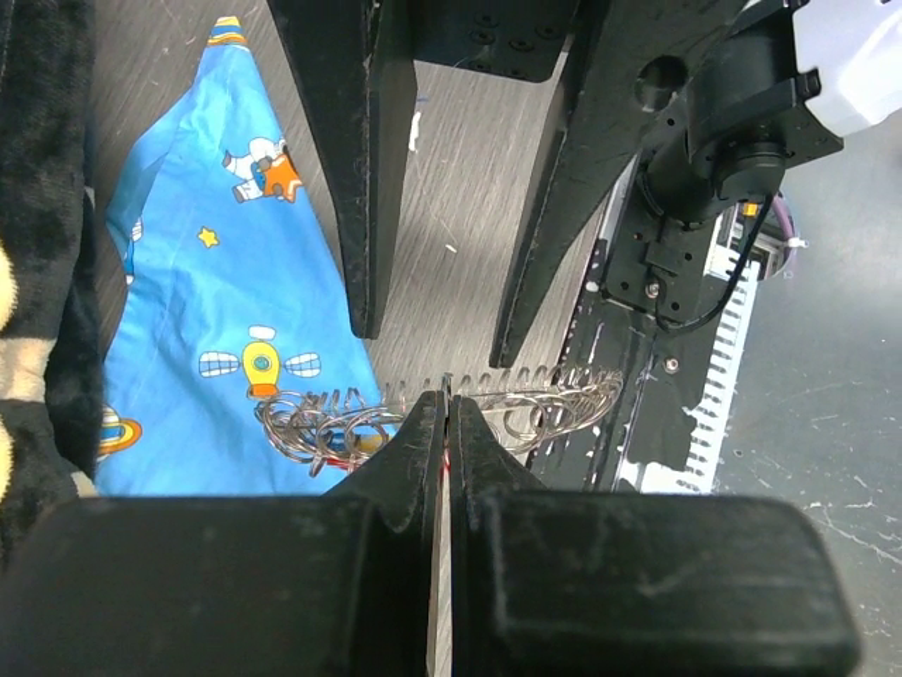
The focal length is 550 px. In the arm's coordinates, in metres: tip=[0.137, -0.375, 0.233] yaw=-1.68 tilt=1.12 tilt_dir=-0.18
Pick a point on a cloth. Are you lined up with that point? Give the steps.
Cloth: pixel (236, 313)
Where the gripper would land if lowered straight down: (397, 442)
Error right in the image ~ -0.102 m
Error up in the image ~ 0.073 m
Image right, in the arm's axes = (cos(yaw), sin(yaw)) = (cos(-1.68), sin(-1.68)) = (-0.109, -0.994)
Image up, in the arm's axes = (-sin(yaw), cos(yaw)) = (0.994, -0.109)
Move = error right * image right + error up * image up = -0.102 * (-0.109, -0.994) + 0.073 * (0.994, -0.109) = (0.084, 0.093) m
Target = tip + move = (0.137, -0.375) + (0.084, 0.093) = (0.221, -0.282) m
Distance to move = sqrt(0.084**2 + 0.093**2) = 0.125 m
Lined up (within 0.02 m)? 0.125 >= 0.02, so no
